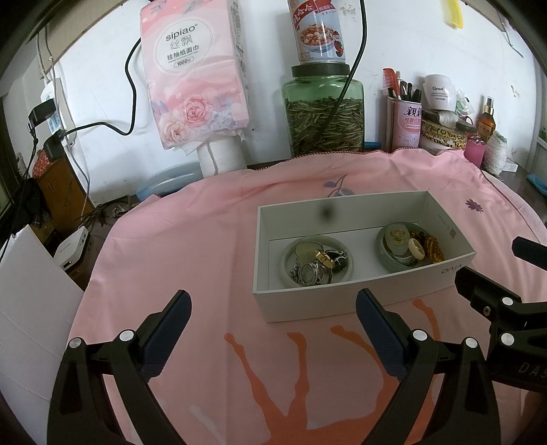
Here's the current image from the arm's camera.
Depth reading at the spot at x=352, y=191? Measure in centimeters.
27.2 centimetres or so.
Can you measure the spot at x=279, y=303 to the spot at x=432, y=149? Measure in centimeters.
Around 37.1 centimetres.
Would you say the spot at x=116, y=171 sits under 20 centimetres away from the camera? True or false?
false
